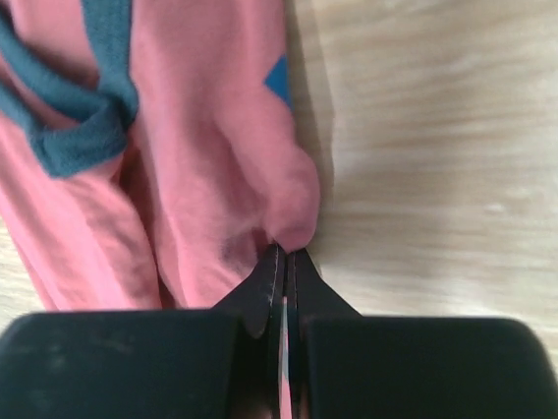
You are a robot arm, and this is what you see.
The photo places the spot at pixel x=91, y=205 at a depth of 16.1 centimeters.
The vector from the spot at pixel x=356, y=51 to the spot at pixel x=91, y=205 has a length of 12.1 centimeters.
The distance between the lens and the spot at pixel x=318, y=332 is 3.4 centimeters.
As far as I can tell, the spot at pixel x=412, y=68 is 10.2 centimeters from the camera.
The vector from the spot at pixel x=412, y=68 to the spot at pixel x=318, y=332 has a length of 9.0 centimeters.
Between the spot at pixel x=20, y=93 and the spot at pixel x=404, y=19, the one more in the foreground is the spot at pixel x=404, y=19.
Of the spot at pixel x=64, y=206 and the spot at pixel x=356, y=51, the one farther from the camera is the spot at pixel x=64, y=206.
